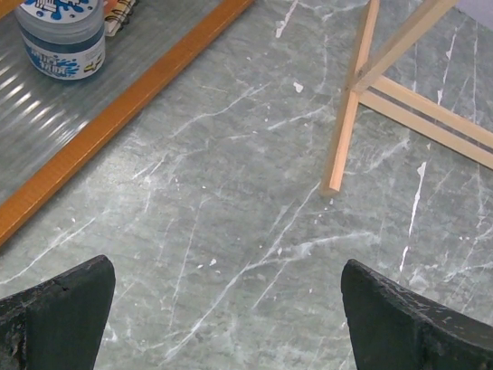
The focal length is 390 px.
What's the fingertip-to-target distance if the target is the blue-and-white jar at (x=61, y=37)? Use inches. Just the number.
9.6
